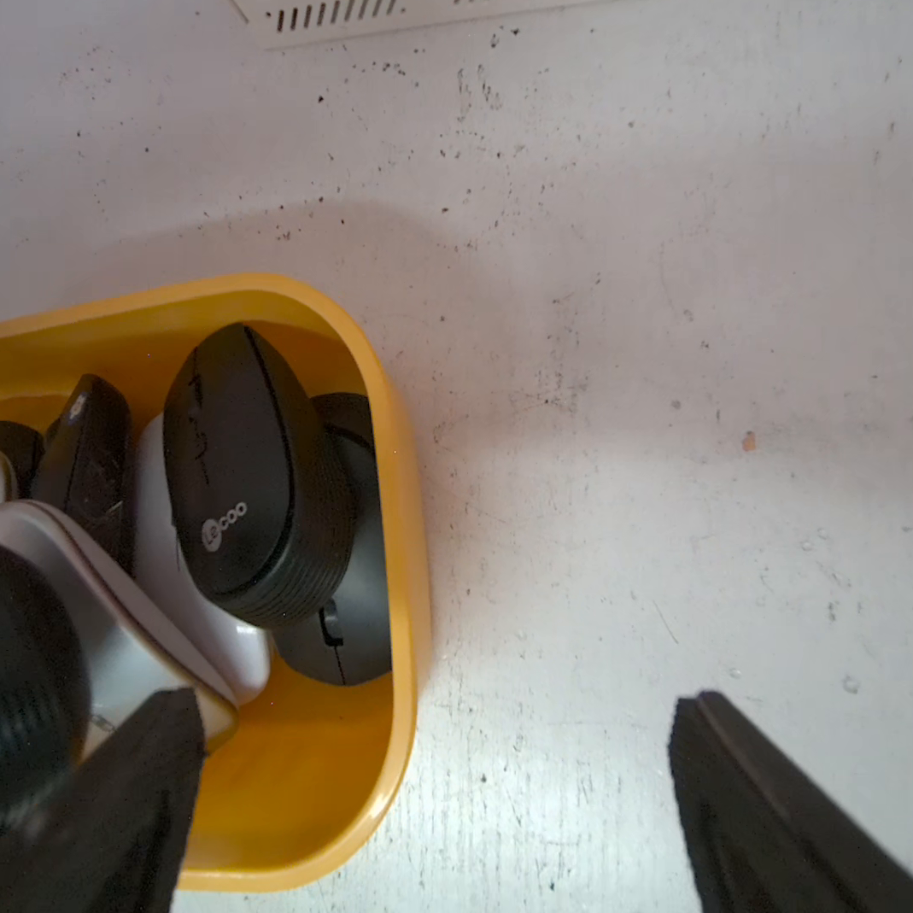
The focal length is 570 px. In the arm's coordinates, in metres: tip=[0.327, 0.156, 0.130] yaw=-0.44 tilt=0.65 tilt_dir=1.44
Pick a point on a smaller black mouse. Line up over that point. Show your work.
Smaller black mouse: pixel (335, 647)
Spot straight below the gripper: (526, 600)
Error right in the picture ≈ -0.066 m
Error up in the picture ≈ -0.015 m
Picture right, in the arm's axes = (cos(yaw), sin(yaw)) = (cos(-0.44), sin(-0.44)) = (0.905, -0.426)
Picture up, in the arm's axes = (-sin(yaw), cos(yaw)) = (0.426, 0.905)
Move = error right × picture right + error up × picture up = -0.066 × (0.905, -0.426) + (-0.015) × (0.426, 0.905) = (-0.066, 0.015) m
New position = tip + move = (0.327, 0.156) + (-0.066, 0.015) = (0.261, 0.171) m
Length of the move = √((-0.066)² + 0.015²) = 0.068 m
Lined up already (within 0.02 m)? 0.068 ≥ 0.02, so no
